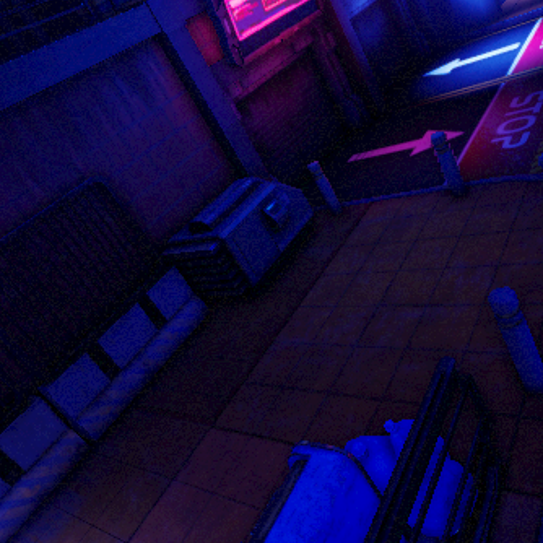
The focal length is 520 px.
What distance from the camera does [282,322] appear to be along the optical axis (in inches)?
297

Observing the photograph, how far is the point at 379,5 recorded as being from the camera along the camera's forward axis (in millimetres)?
15623

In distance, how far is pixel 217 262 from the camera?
7925 mm

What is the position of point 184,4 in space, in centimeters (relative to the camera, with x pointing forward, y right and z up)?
(921, -155, 489)

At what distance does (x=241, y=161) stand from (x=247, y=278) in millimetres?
2887

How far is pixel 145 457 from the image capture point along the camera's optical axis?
6.72m

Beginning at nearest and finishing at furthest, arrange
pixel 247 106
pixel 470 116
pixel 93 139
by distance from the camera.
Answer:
pixel 93 139 → pixel 470 116 → pixel 247 106

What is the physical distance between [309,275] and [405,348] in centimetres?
271

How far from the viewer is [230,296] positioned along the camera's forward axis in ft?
29.7

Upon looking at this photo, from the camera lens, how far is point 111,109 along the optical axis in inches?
335

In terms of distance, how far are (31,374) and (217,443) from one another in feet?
9.93

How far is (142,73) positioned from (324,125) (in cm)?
573

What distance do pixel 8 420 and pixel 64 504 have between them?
1235 mm

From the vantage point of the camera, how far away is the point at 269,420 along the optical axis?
6.07 meters

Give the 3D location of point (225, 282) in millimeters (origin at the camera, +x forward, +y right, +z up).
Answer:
(8246, -675, -121)

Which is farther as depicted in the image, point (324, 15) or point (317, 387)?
point (324, 15)

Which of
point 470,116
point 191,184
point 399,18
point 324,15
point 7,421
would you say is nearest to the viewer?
point 7,421

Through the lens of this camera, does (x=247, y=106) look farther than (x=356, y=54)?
No

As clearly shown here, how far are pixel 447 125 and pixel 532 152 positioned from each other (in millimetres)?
3011

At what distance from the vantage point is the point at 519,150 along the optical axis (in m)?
8.41

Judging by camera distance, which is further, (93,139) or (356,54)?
(356,54)

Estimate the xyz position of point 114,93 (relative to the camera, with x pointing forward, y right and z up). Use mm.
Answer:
(8548, -2520, 2942)

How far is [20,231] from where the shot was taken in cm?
706
